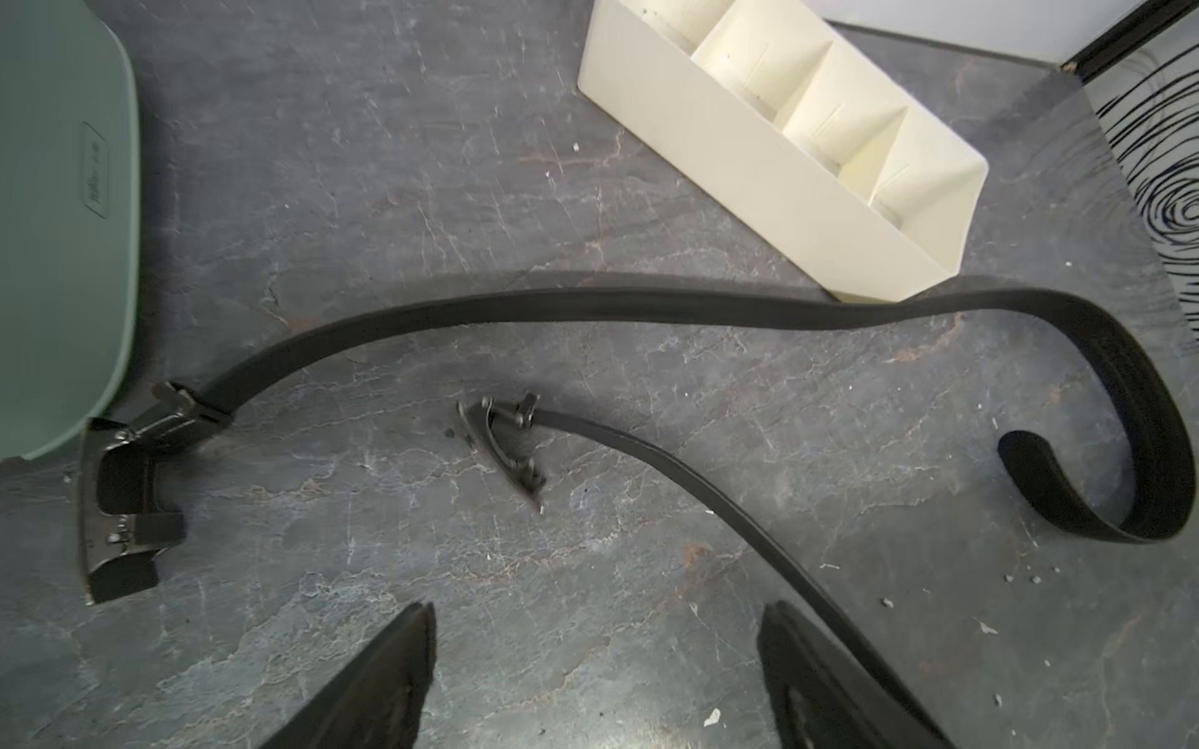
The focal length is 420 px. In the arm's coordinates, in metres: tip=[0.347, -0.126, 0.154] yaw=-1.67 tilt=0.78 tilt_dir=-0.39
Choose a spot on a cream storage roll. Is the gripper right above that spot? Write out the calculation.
Cream storage roll: at (747, 170)
Spot straight below the gripper: (522, 548)
Gap right in the image ≈ 0.141 m
Gap up in the image ≈ 0.232 m
Image right, in the arm's axes = (cos(yaw), sin(yaw)) = (cos(-1.67), sin(-1.67)) = (-0.099, -0.995)
Image up, in the arm's axes = (-sin(yaw), cos(yaw)) = (0.995, -0.099)
Move = gap right · image right + gap up · image up = 0.141 · (-0.099, -0.995) + 0.232 · (0.995, -0.099) = (0.217, -0.163) m
Target = tip + move = (0.347, -0.126) + (0.217, -0.163) = (0.564, -0.289) m
Distance to move = √(0.217² + (-0.163)²) = 0.271 m
Lined up (within 0.02 m)? 0.271 ≥ 0.02, so no
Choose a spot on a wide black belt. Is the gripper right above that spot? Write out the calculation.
Wide black belt: at (585, 301)
Spot straight below the gripper: (522, 548)
Gap right in the image ≈ 0.033 m
Gap up in the image ≈ 0.141 m
Image right, in the arm's axes = (cos(yaw), sin(yaw)) = (cos(-1.67), sin(-1.67)) = (-0.099, -0.995)
Image up, in the arm's axes = (-sin(yaw), cos(yaw)) = (0.995, -0.099)
Move = gap right · image right + gap up · image up = 0.033 · (-0.099, -0.995) + 0.141 · (0.995, -0.099) = (0.137, -0.047) m
Target = tip + move = (0.347, -0.126) + (0.137, -0.047) = (0.484, -0.173) m
Distance to move = √(0.137² + (-0.047)²) = 0.145 m
Lined up (within 0.02 m)? 0.145 ≥ 0.02, so no
